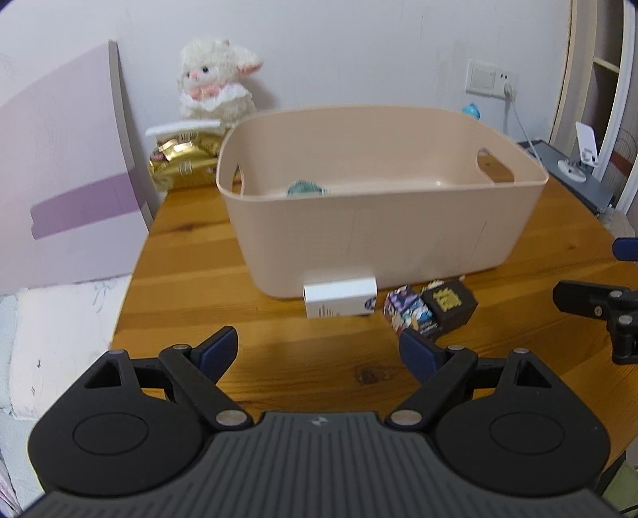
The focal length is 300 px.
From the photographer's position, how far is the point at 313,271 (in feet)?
0.73

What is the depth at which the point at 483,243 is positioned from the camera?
0.23m

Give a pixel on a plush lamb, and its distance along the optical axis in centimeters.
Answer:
(217, 82), 41.2 centimeters

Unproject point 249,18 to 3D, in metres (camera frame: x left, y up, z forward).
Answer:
(0.134, 0.456, 0.415)

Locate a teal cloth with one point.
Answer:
[306, 188]

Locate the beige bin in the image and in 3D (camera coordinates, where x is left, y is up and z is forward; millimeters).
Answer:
(382,239), at (-44, 13, 206)

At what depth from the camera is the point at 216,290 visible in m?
0.28

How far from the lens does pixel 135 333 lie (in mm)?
237

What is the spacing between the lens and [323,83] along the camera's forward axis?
53.8cm

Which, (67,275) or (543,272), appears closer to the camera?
(543,272)

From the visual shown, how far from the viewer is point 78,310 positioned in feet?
1.79

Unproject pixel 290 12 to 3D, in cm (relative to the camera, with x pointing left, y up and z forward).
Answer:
(5.7, 46.9, 42.0)

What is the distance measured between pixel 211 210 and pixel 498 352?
36.6 centimetres

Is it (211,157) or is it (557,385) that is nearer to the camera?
(557,385)

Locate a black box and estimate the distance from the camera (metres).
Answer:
(450, 305), 0.215 metres

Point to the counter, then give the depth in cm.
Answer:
(193, 265), 30.0 cm

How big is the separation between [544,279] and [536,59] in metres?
0.70

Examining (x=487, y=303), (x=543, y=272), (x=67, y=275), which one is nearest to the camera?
(x=487, y=303)

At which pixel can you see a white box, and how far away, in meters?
[339, 297], 0.229 meters

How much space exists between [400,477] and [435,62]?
72.1 cm

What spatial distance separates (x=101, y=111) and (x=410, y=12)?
0.65 meters

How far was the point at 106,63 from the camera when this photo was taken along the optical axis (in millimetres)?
359

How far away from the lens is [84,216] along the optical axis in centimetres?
50.5
